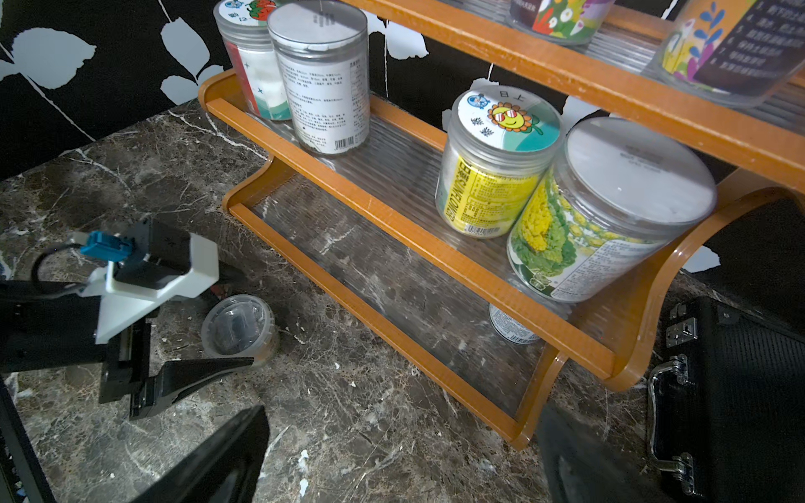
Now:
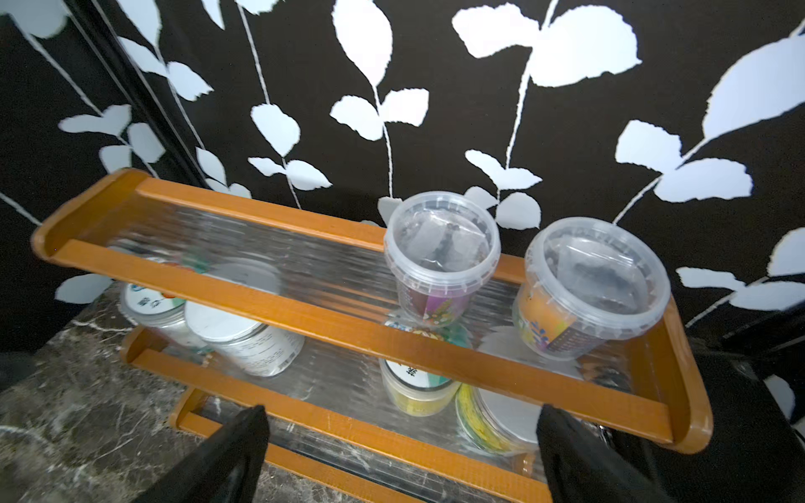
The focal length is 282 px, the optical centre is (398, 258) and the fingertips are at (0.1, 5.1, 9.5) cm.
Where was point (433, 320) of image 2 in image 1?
[552, 17]
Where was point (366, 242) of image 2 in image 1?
out of view
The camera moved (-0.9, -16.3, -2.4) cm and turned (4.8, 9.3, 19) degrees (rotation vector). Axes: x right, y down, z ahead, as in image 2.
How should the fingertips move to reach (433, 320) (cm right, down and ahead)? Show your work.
Same point in image 1: (552, 17)
Lens distortion: small
Without the rotation = (552, 17) rotated by (-4.8, -9.3, -19) degrees = (419, 40)
Disparity in y = 40 - 320 = -280 px
Pixels from centre = 40 - 258 = -218 px
Depth = (focal length · move down - pixels from centre · move ahead) / disparity = (282 · (-16.3) - (-218) · (-2.4)) / (-280) = (-4596.6 - 523.2) / (-280) = -5119.8 / (-280) = 18.3 cm
Right of the camera ≈ 2.2 cm
Down from the camera ≈ 3.7 cm
Offset = (right, down, depth) - fingertips = (2.2, 3.7, 18.3) - (0.1, 5.1, 9.5) = (2.1, -1.4, 8.8) cm
Between the fingers? no
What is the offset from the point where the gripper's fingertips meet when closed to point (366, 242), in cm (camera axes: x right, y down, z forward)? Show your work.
Same point in image 1: out of view, so can't triangulate
Depth by eye ≈ 24.6 cm
Right of the camera ≈ -2.8 cm
Down from the camera ≈ -1.2 cm
Offset = (right, down, depth) - fingertips = (-2.8, -1.2, 24.6) - (0.1, 5.1, 9.5) = (-2.9, -6.3, 15.1) cm
Between the fingers? no
